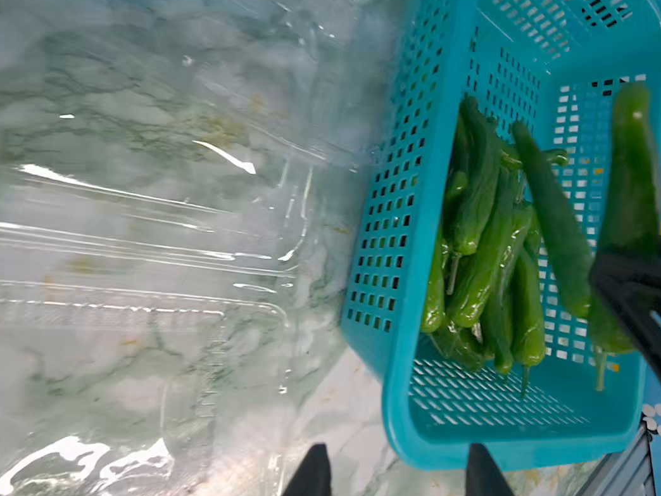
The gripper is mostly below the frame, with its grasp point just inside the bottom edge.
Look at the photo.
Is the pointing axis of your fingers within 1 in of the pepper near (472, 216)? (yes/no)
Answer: no
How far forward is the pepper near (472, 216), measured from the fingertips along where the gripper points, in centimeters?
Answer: Estimated 17.8 cm.
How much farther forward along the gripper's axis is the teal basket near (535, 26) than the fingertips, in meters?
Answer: The teal basket near (535, 26) is 0.369 m ahead.
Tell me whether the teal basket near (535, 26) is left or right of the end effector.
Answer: The answer is right.
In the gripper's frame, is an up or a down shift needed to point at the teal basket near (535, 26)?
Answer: You'd move up.
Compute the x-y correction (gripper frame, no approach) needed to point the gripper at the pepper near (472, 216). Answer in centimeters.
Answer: The gripper should go 5.3 cm right and 2.6 cm down.
